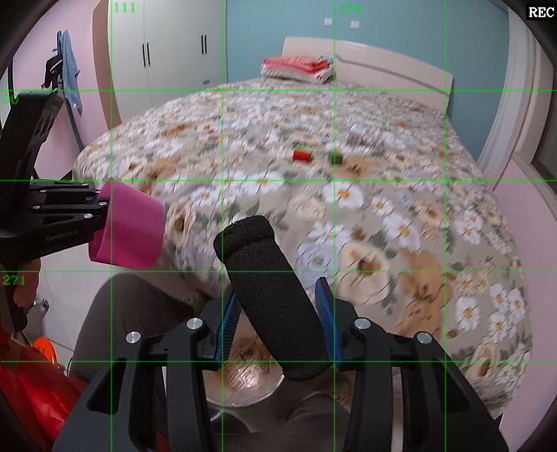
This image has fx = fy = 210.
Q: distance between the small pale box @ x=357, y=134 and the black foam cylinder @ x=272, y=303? 63.2 cm
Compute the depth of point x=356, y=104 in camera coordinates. 99.6 cm
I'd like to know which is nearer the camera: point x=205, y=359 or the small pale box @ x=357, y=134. point x=205, y=359
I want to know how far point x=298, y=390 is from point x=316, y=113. 103.8 cm
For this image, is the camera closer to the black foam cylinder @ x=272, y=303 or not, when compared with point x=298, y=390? yes
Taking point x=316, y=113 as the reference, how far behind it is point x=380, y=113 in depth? 16.2 cm
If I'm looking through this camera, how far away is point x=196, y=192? 38.3 cm
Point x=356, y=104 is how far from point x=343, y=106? 13.7 cm
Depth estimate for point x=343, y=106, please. 92.9 cm
